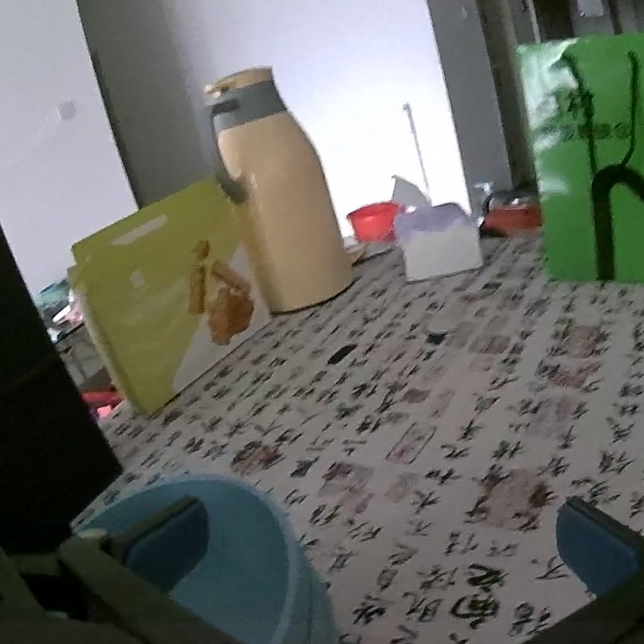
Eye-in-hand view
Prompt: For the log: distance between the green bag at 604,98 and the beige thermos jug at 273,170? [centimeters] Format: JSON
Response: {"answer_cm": 39.4}

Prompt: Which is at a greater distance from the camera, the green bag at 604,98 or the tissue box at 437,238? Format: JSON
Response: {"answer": "tissue box"}

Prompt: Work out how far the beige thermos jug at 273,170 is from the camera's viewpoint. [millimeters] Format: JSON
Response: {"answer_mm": 613}

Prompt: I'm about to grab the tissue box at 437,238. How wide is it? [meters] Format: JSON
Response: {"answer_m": 0.100}

